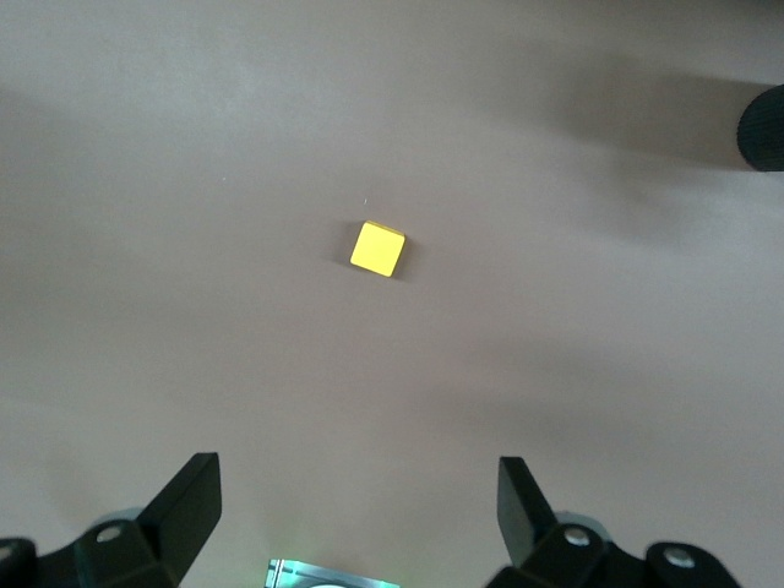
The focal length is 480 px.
Are the gripper fingertips closer than 16 cm to the block @ (380,244)? True or false? False
